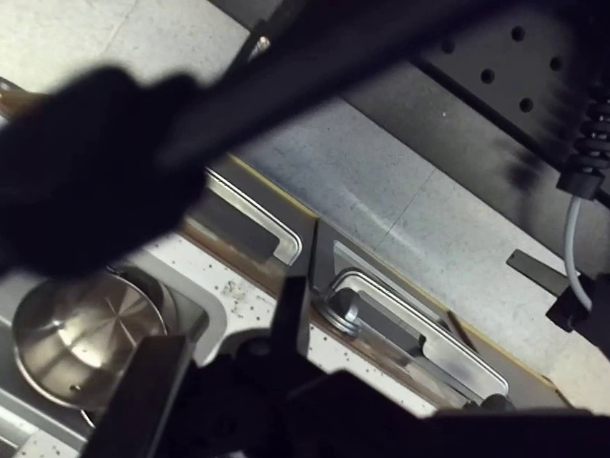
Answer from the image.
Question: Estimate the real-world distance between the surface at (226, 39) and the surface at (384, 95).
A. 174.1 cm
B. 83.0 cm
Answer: B

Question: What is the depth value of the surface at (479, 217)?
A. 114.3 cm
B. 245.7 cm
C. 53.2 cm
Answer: A

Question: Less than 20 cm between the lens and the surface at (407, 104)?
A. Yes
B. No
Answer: B

